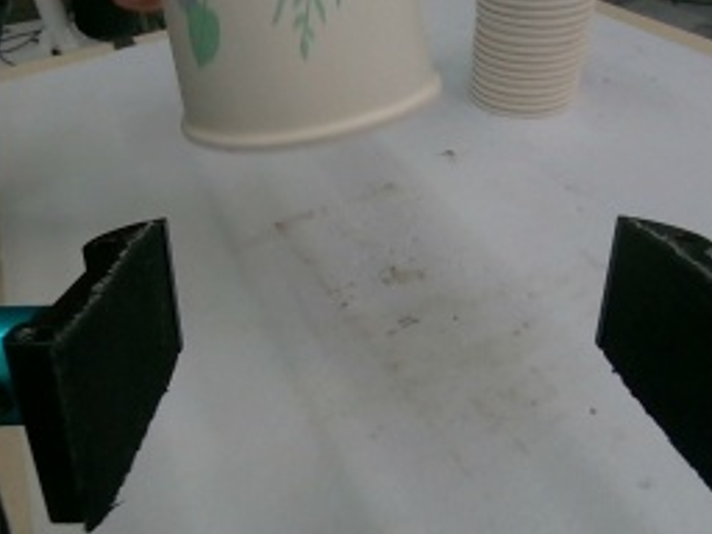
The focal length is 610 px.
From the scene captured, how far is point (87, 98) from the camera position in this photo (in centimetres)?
45.3

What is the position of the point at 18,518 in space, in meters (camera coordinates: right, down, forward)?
(-0.118, 0.088, 0.204)

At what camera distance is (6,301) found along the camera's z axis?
0.289m

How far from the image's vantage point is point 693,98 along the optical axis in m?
0.413

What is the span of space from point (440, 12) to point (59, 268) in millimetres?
412

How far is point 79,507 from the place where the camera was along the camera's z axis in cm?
7.3

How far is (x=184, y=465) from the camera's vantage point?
21.7 centimetres

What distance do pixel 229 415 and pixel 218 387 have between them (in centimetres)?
1.5

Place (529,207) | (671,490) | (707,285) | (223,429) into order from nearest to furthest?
1. (707,285)
2. (671,490)
3. (223,429)
4. (529,207)

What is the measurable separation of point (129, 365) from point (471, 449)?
0.158m

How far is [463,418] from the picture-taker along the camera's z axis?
0.228 m

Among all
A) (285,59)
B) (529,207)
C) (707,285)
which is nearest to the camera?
(707,285)

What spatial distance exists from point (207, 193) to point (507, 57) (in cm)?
20.6

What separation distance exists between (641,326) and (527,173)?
264 mm

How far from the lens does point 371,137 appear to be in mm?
393

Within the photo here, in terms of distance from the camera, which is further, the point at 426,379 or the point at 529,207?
the point at 529,207

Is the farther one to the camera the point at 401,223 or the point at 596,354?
the point at 401,223

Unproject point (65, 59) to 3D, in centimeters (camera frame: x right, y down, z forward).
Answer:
(-24.7, -17.6, 51.2)

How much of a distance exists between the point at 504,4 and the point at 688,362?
1.095 feet

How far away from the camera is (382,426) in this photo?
8.91 inches

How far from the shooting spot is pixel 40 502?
0.209m

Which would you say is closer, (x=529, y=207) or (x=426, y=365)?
(x=426, y=365)

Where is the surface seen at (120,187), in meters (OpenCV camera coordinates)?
(-0.141, -0.047, 0.360)
